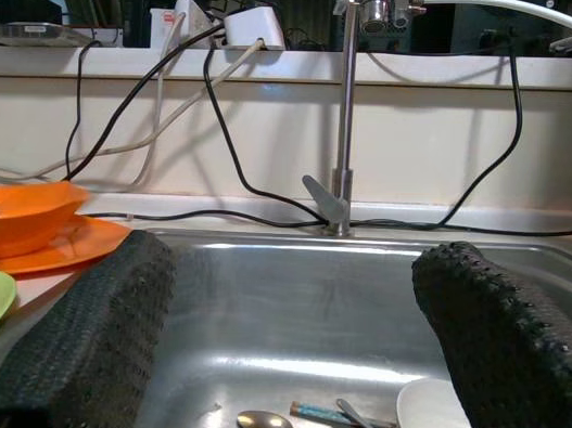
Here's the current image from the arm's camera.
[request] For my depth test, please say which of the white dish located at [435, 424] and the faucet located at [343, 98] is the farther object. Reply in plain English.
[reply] The faucet, it's more distant.
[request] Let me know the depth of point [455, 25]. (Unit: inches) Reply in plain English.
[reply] Point [455, 25] sits about 23.5 inches away.
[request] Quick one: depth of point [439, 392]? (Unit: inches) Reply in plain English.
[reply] Somewhere near 18.2 inches.
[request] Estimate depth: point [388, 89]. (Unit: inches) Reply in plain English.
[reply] Maybe 23.2 inches.
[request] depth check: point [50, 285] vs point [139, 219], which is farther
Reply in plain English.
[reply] Probably point [139, 219].
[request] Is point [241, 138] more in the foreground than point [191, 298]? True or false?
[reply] False.
